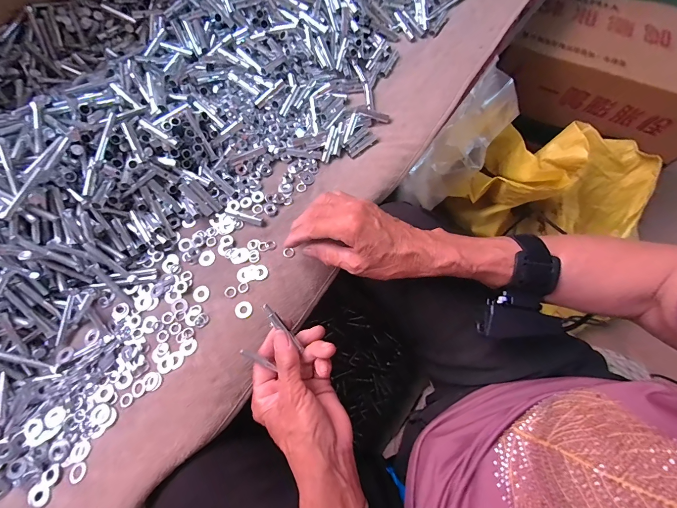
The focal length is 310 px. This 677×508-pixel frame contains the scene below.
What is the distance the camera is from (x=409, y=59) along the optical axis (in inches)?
17.19

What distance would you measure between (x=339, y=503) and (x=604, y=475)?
0.179 metres

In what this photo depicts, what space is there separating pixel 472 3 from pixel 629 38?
0.350 meters

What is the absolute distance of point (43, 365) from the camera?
303mm

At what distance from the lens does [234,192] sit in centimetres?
36.4

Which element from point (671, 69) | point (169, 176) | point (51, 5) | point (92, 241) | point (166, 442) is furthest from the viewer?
point (671, 69)

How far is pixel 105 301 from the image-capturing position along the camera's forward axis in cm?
32.7

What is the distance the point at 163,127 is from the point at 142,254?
0.140 meters

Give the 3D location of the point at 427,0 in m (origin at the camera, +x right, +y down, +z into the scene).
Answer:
(0.131, -0.374, 0.456)

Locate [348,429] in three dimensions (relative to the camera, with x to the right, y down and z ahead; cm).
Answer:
(0.9, 15.3, 27.7)

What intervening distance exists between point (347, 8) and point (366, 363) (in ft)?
2.202

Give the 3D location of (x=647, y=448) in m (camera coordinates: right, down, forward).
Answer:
(0.189, 0.119, 0.196)

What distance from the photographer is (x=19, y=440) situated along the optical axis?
28.3cm

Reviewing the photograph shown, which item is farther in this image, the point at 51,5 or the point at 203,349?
the point at 51,5

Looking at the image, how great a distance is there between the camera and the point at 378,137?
1.297ft

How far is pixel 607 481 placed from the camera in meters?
0.200

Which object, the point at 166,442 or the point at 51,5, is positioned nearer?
the point at 166,442

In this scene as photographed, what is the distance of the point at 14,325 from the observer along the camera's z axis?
298 mm

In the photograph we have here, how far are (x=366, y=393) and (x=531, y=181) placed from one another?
0.544m

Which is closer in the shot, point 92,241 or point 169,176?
point 92,241

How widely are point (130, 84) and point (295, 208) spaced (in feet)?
0.771

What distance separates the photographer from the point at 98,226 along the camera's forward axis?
1.051 ft

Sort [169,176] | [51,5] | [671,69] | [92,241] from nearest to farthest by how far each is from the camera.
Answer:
[92,241] < [169,176] < [51,5] < [671,69]
